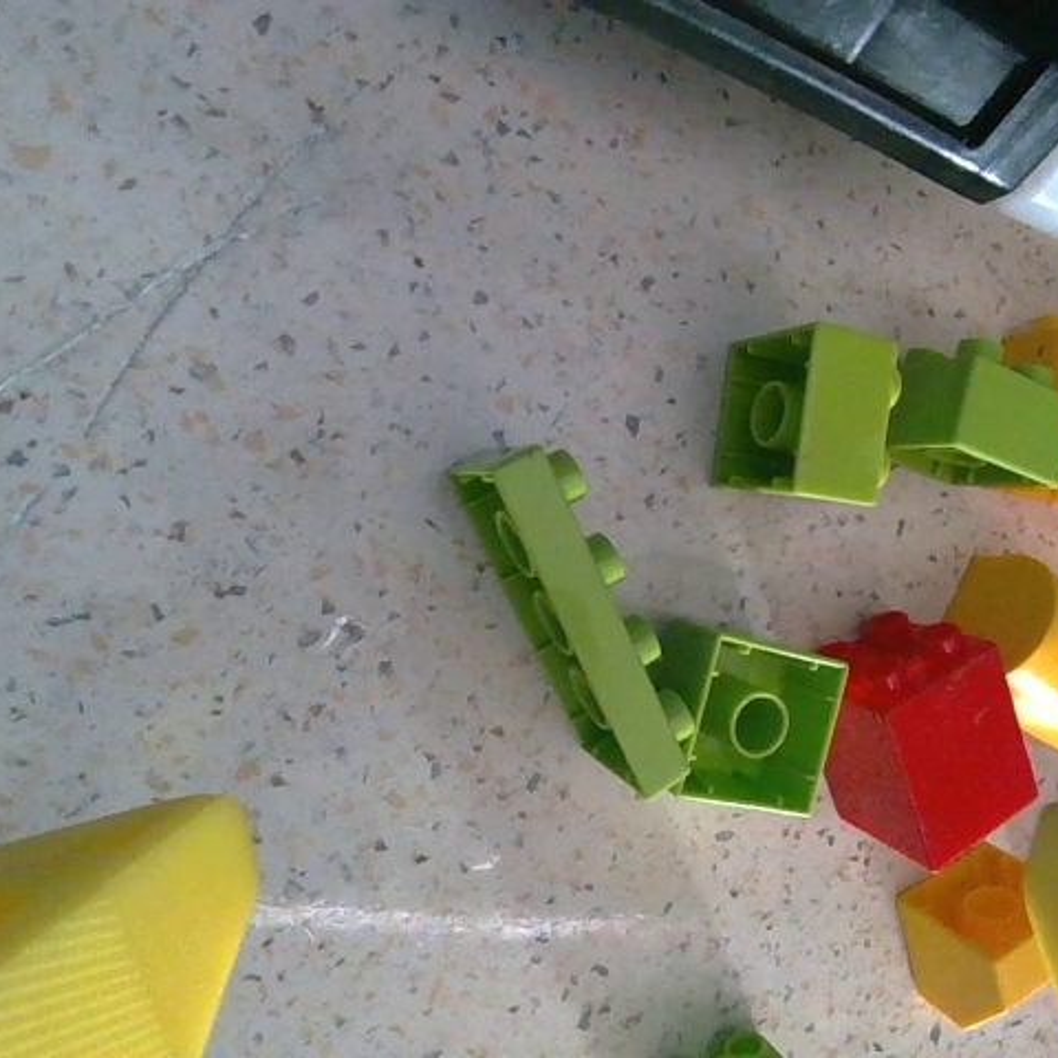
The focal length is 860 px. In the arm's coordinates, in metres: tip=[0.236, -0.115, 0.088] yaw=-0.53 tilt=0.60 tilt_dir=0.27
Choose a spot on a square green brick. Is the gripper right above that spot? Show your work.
Square green brick: pixel (759, 724)
Spot straight below the gripper: (463, 688)
Offset right in the image ≈ 0.055 m
Offset up in the image ≈ -0.009 m
Image right, in the arm's axes = (cos(yaw), sin(yaw)) = (cos(-0.53), sin(-0.53)) = (0.863, -0.506)
Image up, in the arm's axes = (-sin(yaw), cos(yaw)) = (0.506, 0.863)
Move = offset right × image right + offset up × image up = 0.055 × (0.863, -0.506) + (-0.009) × (0.506, 0.863) = (0.043, -0.036) m
Goal = tip + move = (0.236, -0.115) + (0.043, -0.036) = (0.279, -0.151) m
Length of the move = √(0.043² + (-0.036)²) = 0.056 m
Lined up (within 0.02 m)? 0.056 ≥ 0.02, so no
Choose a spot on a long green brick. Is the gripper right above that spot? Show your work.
Long green brick: pixel (571, 618)
Spot straight below the gripper: (463, 688)
Offset right in the image ≈ 0.011 m
Offset up in the image ≈ 0.017 m
Image right, in the arm's axes = (cos(yaw), sin(yaw)) = (cos(-0.53), sin(-0.53)) = (0.863, -0.506)
Image up, in the arm's axes = (-sin(yaw), cos(yaw)) = (0.506, 0.863)
Move = offset right × image right + offset up × image up = 0.011 × (0.863, -0.506) + 0.017 × (0.506, 0.863) = (0.018, 0.009) m
Goal = tip + move = (0.236, -0.115) + (0.018, 0.009) = (0.254, -0.106) m
Length of the move = √(0.018² + 0.009²) = 0.02012 m
Lined up (within 0.02 m)? 0.02012 ≥ 0.02, so no
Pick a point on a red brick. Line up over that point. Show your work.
Red brick: pixel (931, 735)
Spot straight below the gripper: (463, 688)
Offset right in the image ≈ 0.087 m
Offset up in the image ≈ -0.012 m
Image right, in the arm's axes = (cos(yaw), sin(yaw)) = (cos(-0.53), sin(-0.53)) = (0.863, -0.506)
Image up, in the arm's axes = (-sin(yaw), cos(yaw)) = (0.506, 0.863)
Move = offset right × image right + offset up × image up = 0.087 × (0.863, -0.506) + (-0.012) × (0.506, 0.863) = (0.069, -0.054) m
Goal = tip + move = (0.236, -0.115) + (0.069, -0.054) = (0.305, -0.169) m
Length of the move = √(0.069² + (-0.054)²) = 0.088 m
Lined up to begin with (within 0.02 m)? 0.088 ≥ 0.02, so no
